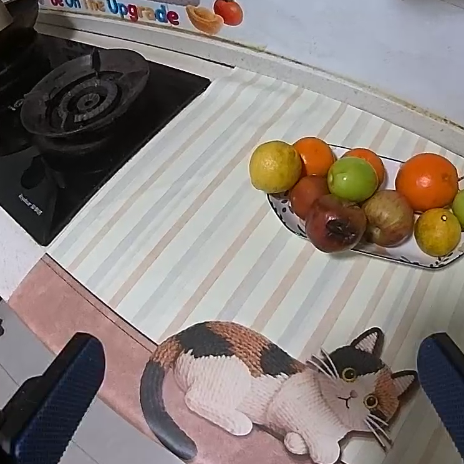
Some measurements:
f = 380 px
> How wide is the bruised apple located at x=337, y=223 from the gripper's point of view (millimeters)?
61 mm
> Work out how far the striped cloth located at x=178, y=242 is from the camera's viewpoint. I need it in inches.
19.0 in
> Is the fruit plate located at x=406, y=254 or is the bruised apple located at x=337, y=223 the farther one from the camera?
the fruit plate
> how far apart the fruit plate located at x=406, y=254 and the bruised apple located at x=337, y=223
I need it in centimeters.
12.3 cm
